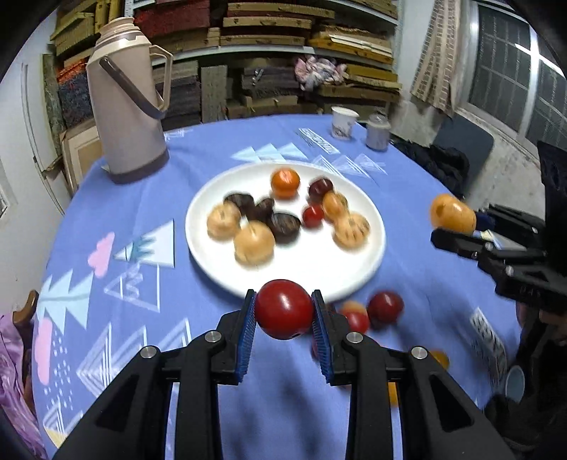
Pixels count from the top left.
In a horizontally mirrored copy of this shot, the glossy red tomato @ (x=284, y=309) sits on which side of the dark red plum, left or right? Answer: right
If the gripper drifted off the dark red plum and ended up over the glossy red tomato @ (x=284, y=309), which way did it drift, left or right? Answer: left
In a camera coordinate system whose z axis points into the scene, would the glossy red tomato @ (x=284, y=309) sit at a higher z than the dark red plum? Answer: no
Of the glossy red tomato @ (x=284, y=309) and the dark red plum, is the dark red plum the one that isn't nearer the camera? Answer: yes
